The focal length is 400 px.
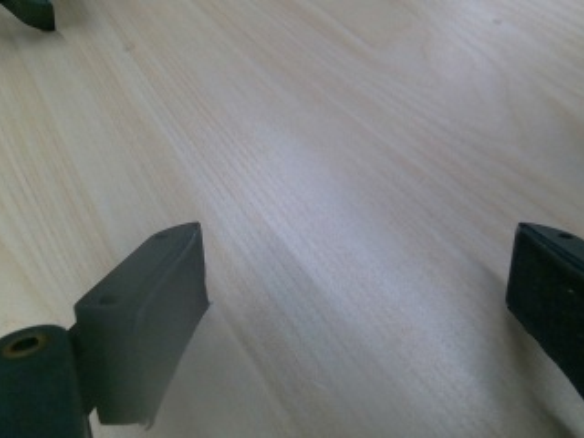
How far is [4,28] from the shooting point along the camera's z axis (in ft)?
0.685

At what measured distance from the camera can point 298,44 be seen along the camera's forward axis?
16.9 cm

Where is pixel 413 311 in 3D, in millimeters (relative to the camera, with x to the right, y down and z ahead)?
(33, 25, 106)

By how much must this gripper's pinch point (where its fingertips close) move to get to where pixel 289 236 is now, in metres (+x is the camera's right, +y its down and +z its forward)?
(-0.018, -0.001, 0.012)

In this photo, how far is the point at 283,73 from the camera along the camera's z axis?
0.529ft

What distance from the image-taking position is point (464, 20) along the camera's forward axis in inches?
6.38

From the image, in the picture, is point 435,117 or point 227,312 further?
point 435,117

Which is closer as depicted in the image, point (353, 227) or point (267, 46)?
point (353, 227)

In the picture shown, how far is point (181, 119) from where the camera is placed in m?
0.156

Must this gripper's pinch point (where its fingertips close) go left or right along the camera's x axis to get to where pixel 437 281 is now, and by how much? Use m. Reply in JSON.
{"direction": "right", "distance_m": 0.024}

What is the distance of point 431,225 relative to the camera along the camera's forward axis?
0.118 metres

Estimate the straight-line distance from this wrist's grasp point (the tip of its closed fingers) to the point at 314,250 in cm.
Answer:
1.3

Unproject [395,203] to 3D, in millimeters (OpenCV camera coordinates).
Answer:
(33, -5, 123)

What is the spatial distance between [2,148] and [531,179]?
19.3cm

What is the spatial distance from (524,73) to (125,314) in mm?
154

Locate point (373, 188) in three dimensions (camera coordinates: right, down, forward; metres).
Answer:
(0.026, -0.010, 0.127)

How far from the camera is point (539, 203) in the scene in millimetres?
115

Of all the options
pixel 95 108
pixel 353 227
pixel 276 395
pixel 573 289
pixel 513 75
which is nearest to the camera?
pixel 573 289

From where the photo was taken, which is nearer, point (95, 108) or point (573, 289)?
point (573, 289)

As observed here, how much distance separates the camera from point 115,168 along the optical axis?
14.7 centimetres

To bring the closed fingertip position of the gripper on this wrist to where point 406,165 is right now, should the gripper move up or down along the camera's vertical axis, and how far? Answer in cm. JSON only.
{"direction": "up", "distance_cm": 2.4}

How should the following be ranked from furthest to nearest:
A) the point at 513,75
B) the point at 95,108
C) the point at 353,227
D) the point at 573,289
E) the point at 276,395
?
the point at 95,108 → the point at 513,75 → the point at 353,227 → the point at 276,395 → the point at 573,289

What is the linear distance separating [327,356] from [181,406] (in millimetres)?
39

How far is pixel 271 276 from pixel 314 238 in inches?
0.69

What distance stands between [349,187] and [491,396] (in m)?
0.071

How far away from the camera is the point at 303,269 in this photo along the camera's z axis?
11.7 cm
